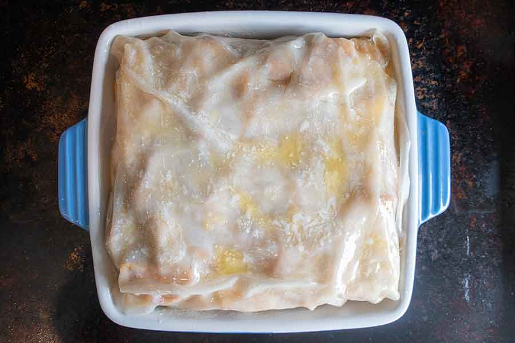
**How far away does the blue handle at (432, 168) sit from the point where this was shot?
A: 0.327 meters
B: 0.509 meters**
B

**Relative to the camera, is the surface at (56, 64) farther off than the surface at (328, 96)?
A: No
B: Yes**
B

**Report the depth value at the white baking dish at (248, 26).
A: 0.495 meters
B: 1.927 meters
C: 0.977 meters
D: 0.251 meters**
A

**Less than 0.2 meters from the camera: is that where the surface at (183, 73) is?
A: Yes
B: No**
B

